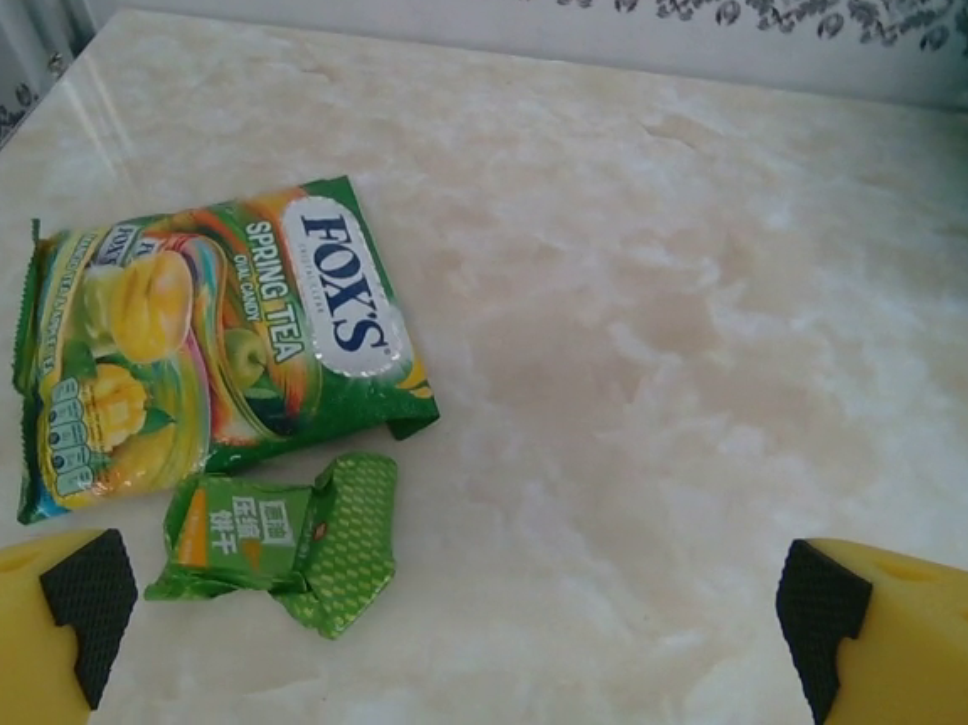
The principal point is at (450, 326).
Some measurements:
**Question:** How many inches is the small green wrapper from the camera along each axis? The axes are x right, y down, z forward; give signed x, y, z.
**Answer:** -2.1, 2.8, 8.6

